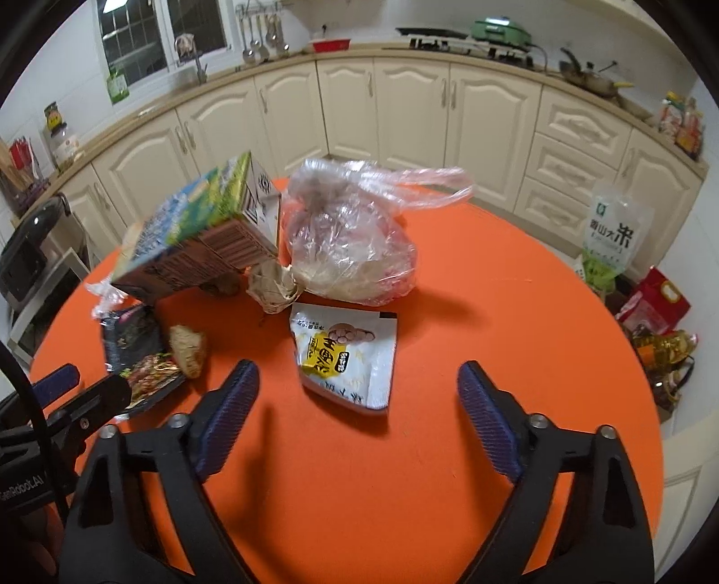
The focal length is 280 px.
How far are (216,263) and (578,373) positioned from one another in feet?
0.683

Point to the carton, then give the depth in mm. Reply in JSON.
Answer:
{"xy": [198, 234], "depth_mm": 110}

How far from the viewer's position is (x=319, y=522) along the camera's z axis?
0.087 meters

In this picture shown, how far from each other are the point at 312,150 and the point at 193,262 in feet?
5.662

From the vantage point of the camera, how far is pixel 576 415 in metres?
0.100

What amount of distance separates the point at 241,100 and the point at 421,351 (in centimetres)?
146.5

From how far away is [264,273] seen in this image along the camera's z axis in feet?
0.470

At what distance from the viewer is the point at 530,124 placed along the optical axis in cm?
83.1

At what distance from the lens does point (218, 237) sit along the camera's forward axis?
0.377 ft

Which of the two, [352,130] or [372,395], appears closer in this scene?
[372,395]

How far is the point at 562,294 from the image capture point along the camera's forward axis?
0.489ft

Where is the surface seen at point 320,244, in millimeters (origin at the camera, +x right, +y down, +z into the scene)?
(-18, -23, 140)

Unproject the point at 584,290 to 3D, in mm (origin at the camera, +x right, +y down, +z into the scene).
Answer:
(162, 1, 148)

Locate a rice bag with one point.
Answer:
[616,238]

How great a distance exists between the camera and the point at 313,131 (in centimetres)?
151.8

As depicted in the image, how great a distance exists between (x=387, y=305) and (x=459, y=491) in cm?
10.6

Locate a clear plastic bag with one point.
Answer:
(351, 243)

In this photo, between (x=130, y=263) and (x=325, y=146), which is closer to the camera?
(x=130, y=263)

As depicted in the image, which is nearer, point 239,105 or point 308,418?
point 308,418

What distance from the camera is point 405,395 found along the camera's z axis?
0.406 feet

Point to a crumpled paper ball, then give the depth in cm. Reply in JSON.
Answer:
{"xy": [274, 288], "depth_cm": 14.5}
